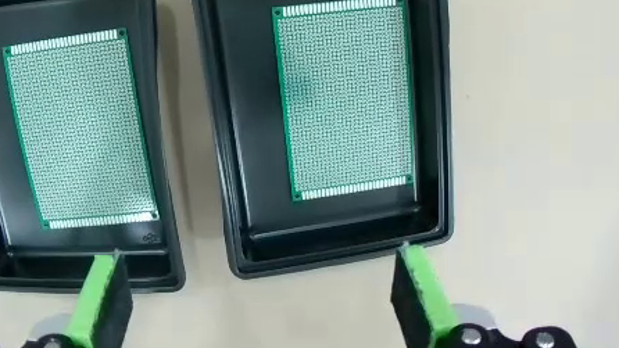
Along the camera's viewing axis, the perforated green BCB @ x=342, y=50 is 289mm out.
End to end, the perforated green BCB @ x=342, y=50 spans about 118mm.
The width across the perforated green BCB @ x=342, y=50 works out to 79mm.
